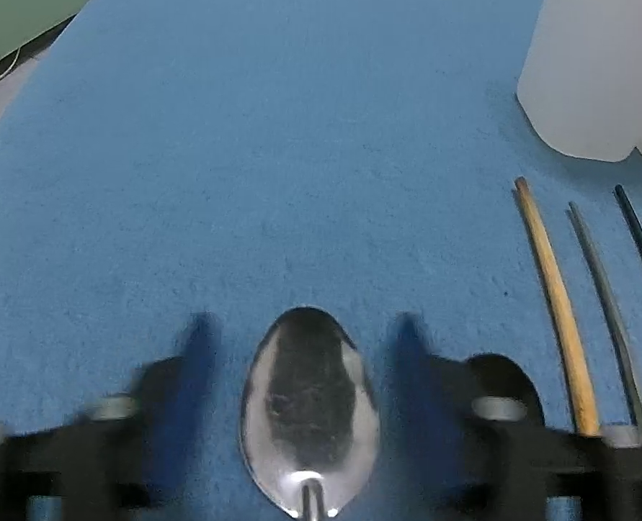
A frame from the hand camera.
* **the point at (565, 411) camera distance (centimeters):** 12
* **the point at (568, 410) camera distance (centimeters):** 12
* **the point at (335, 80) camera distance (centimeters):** 20
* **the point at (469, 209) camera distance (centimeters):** 17
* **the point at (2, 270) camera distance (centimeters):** 13
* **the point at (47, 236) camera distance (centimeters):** 14
